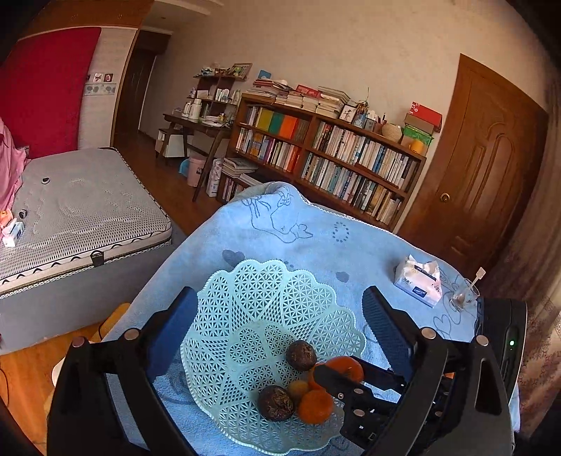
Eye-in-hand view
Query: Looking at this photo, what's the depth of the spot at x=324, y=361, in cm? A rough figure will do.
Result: Depth: 23 cm.
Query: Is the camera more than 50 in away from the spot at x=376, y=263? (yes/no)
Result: No.
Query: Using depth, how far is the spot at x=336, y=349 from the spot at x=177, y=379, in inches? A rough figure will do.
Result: About 8 in, straight-line.
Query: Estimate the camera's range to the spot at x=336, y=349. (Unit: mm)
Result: The depth is 240 mm.
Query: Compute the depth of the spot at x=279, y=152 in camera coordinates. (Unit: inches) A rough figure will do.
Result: Depth: 68 in.
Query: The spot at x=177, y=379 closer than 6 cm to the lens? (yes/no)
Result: No.
